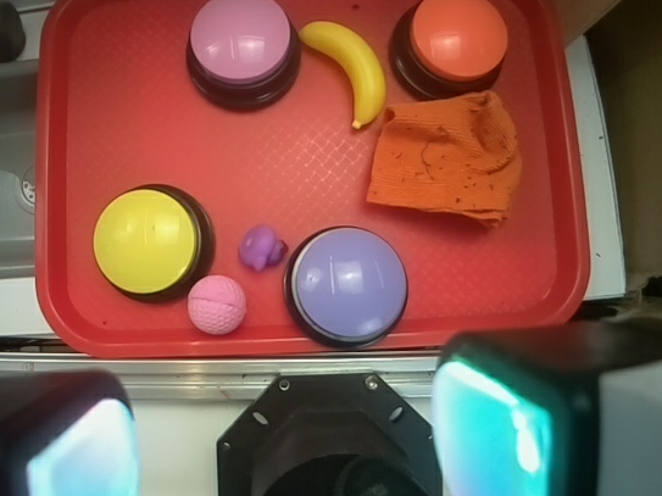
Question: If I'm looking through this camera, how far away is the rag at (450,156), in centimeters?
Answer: I'd estimate 29.6 centimeters.

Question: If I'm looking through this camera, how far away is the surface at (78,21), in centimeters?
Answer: I'd estimate 30.1 centimeters.

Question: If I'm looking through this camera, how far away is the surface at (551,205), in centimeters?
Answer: I'd estimate 33.0 centimeters.

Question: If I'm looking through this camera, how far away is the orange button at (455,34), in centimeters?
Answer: I'd estimate 29.2 centimeters.

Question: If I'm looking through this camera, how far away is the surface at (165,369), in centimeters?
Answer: I'd estimate 28.6 centimeters.

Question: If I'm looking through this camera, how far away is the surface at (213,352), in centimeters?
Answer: I'd estimate 28.1 centimeters.

